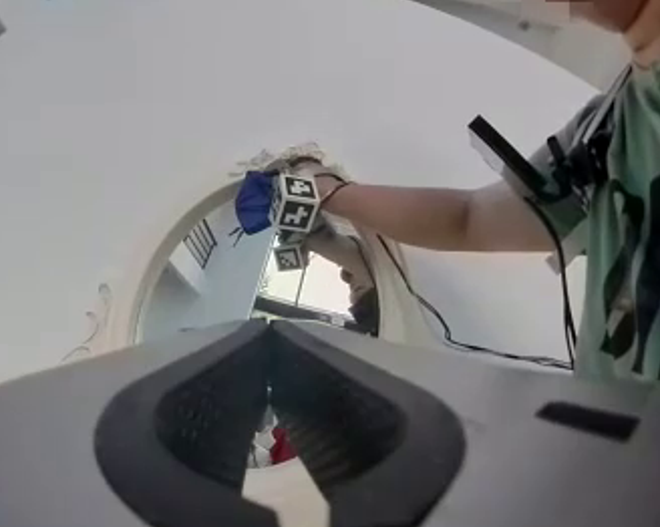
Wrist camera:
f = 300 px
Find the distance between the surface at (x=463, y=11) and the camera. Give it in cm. ~348.3 centimeters
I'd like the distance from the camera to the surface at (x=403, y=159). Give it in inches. ~29.1 inches
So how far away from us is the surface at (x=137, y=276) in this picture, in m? ~0.534 meters
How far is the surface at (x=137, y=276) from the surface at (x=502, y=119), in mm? ~1082 millimeters
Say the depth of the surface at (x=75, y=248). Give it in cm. ~54.8 centimeters
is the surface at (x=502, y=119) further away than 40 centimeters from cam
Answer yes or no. Yes
